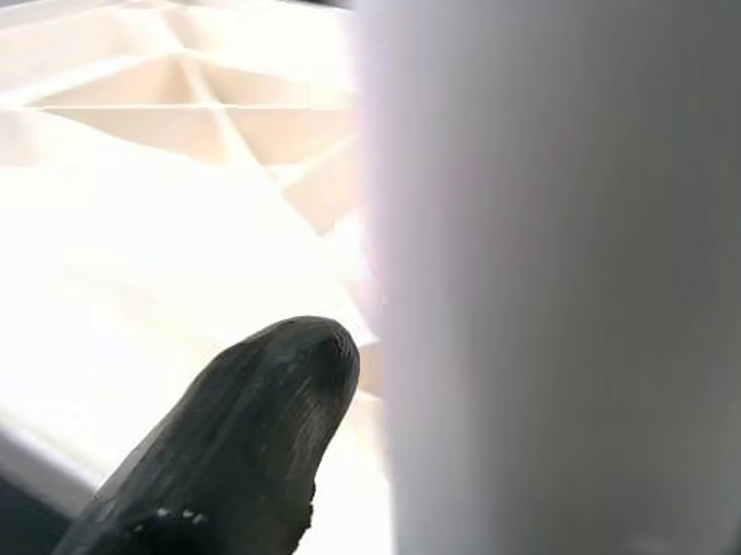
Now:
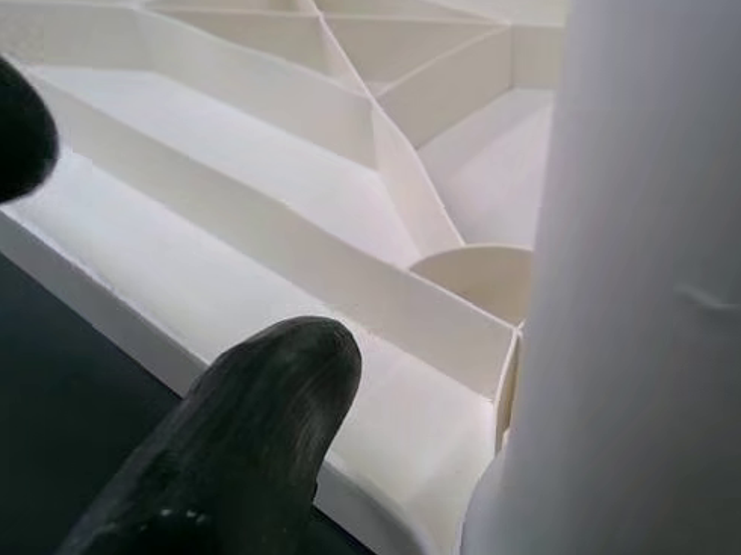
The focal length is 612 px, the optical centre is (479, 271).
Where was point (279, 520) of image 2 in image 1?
on the gripper
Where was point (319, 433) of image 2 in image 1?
on the gripper
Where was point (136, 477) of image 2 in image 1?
on the gripper
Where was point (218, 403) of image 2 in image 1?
on the gripper
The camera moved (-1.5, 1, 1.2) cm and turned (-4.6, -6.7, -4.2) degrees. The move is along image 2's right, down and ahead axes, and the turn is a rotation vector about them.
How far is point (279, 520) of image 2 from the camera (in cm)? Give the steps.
In image 1: it moves with the camera, so can't triangulate
Depth ≈ 6.4 cm
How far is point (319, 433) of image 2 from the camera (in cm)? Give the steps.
In image 1: it moves with the camera, so can't triangulate
Depth ≈ 7.7 cm
